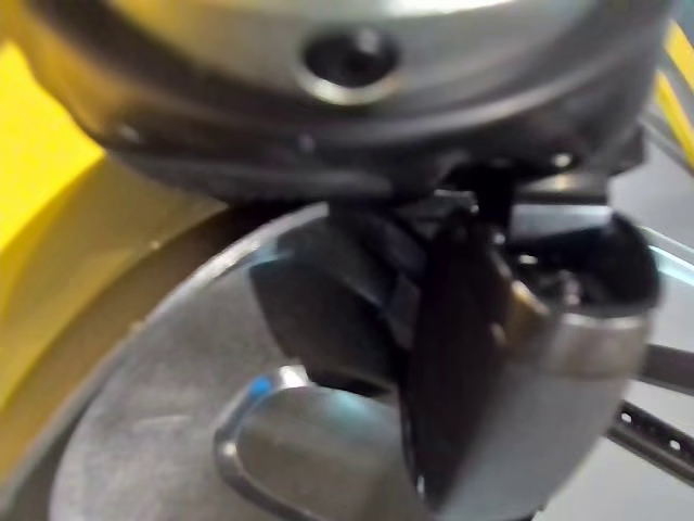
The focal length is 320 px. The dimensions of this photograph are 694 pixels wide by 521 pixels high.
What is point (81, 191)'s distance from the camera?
0.087m

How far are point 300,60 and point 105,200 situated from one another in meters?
0.075

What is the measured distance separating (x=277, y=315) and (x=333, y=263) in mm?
23

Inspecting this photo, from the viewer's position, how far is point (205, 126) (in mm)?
50

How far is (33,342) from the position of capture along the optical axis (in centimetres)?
8.7

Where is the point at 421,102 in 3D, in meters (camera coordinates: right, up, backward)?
(0.009, 0.025, -0.045)

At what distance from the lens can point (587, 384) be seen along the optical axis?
47mm

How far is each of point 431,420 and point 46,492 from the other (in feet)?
0.297

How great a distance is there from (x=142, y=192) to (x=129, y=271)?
3.2cm

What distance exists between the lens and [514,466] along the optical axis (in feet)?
0.199

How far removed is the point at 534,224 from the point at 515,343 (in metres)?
0.018

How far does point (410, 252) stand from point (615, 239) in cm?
3.8

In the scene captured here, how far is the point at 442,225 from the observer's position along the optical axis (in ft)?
0.211

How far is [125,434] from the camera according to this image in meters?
0.089

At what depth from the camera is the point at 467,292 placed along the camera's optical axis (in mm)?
56

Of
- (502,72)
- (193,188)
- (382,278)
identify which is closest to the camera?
(502,72)

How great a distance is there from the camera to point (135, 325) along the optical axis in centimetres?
5.7

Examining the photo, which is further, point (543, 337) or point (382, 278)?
point (382, 278)

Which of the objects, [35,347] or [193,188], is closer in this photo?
[193,188]

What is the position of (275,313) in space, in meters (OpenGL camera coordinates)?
(-0.023, -0.009, -0.091)

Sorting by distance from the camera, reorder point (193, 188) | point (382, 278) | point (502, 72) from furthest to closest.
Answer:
point (382, 278) → point (193, 188) → point (502, 72)

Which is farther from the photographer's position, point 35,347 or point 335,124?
point 35,347

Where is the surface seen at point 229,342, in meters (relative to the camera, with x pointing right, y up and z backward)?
(-0.036, -0.018, -0.091)
